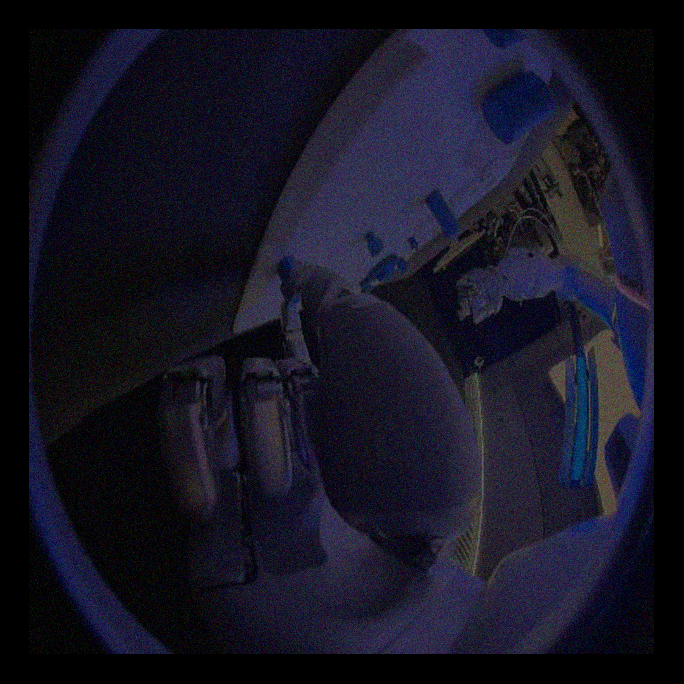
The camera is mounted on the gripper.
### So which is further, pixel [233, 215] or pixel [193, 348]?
pixel [193, 348]

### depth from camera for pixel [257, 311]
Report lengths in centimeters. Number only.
16.6

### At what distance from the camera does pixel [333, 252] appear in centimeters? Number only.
13.3

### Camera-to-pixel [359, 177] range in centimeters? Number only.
7.6

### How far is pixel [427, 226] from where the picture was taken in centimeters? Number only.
22.0

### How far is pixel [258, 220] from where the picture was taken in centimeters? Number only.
8.5

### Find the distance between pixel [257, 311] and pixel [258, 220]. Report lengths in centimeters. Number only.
9.5

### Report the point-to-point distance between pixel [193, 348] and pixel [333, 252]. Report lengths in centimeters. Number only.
16.1

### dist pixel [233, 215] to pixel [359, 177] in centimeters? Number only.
6.8

